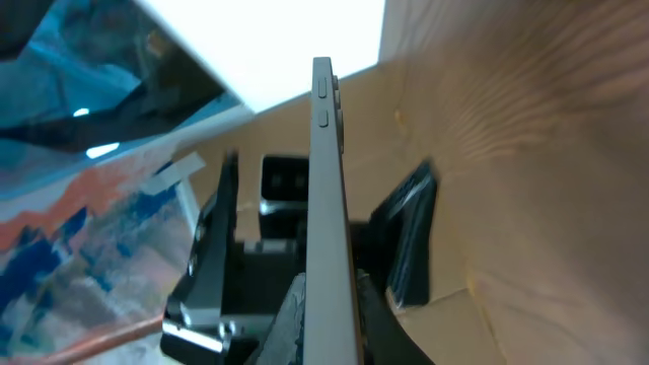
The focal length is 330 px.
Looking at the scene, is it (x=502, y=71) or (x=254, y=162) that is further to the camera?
(x=254, y=162)

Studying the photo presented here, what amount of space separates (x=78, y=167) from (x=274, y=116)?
0.554 metres

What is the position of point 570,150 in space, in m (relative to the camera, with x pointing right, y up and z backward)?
(0.217, 0.026, -0.284)

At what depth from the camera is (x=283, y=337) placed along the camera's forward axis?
0.063 m

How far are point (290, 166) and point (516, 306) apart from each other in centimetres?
50.7

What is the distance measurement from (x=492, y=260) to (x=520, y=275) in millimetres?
90

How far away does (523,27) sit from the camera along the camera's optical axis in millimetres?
283

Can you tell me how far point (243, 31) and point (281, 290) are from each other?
1.639 ft

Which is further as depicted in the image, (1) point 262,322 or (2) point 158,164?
(2) point 158,164

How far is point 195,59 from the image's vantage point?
0.641 meters

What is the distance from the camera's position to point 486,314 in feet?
2.437

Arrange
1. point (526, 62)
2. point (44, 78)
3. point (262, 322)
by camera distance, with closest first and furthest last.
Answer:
point (262, 322) < point (526, 62) < point (44, 78)

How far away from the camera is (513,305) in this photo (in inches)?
21.98

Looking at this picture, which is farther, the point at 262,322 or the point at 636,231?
the point at 636,231

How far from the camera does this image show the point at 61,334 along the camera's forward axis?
2.781 feet

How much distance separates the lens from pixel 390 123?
32.79 inches

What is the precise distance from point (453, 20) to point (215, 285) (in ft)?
1.306

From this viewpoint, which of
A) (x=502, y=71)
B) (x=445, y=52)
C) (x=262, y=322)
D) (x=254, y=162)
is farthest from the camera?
(x=254, y=162)

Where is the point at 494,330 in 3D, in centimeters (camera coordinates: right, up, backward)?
(38.4, -33.2, -72.5)

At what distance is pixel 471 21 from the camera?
1.171 ft

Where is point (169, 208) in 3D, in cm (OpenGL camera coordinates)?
(-39.4, -7.1, -85.2)

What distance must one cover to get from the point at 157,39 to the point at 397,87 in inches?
19.52

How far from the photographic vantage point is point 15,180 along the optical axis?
34.64 inches
